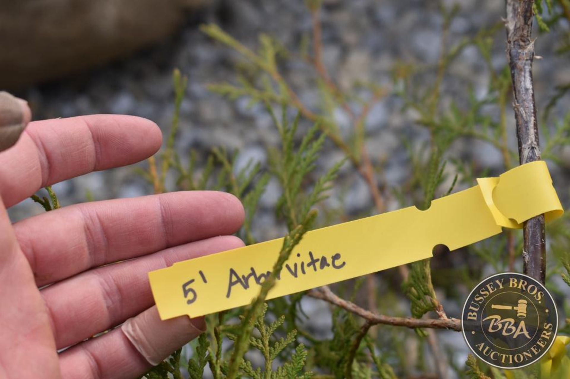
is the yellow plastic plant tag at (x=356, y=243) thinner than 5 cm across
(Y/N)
Y
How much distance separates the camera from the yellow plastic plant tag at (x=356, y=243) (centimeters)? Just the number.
34.1
